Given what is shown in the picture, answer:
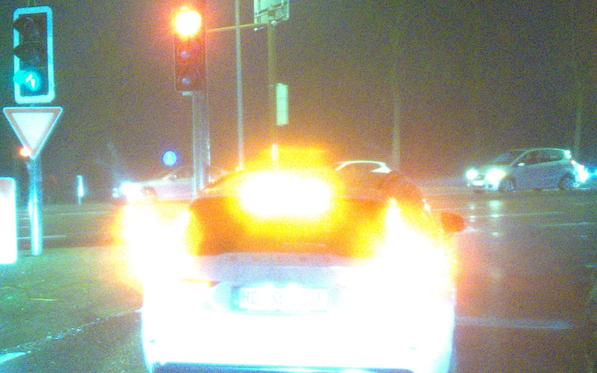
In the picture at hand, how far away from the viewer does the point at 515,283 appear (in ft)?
44.3

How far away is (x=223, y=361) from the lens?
5.97 m

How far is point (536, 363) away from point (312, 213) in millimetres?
3260

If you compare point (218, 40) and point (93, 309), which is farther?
point (218, 40)

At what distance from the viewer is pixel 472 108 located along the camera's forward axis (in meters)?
65.5

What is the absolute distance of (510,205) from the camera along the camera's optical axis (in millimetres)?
30424

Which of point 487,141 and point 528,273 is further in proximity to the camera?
point 487,141

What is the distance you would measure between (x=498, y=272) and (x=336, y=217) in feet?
29.5

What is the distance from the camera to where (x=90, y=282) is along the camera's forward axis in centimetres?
1283

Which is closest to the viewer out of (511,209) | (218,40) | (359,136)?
(511,209)

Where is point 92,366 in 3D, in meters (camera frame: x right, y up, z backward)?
(-1.54, -1.33, -8.45)

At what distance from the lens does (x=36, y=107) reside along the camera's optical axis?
52.8ft

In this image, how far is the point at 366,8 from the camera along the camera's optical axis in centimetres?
5263

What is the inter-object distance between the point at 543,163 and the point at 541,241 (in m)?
20.2

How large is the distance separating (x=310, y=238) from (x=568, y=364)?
10.5ft

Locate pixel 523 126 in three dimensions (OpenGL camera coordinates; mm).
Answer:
(13163, 3506, -66171)

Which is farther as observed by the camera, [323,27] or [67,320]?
[323,27]

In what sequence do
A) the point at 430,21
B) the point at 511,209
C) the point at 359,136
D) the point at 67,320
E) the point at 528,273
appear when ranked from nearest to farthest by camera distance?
the point at 67,320, the point at 528,273, the point at 511,209, the point at 430,21, the point at 359,136

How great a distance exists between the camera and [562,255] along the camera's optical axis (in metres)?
16.9

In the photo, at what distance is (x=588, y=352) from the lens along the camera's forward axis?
9087 mm

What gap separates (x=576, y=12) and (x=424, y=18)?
29.4 ft

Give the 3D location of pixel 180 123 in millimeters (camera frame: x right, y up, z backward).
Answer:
(-5319, 2834, -51096)

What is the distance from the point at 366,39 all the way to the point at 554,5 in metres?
12.0
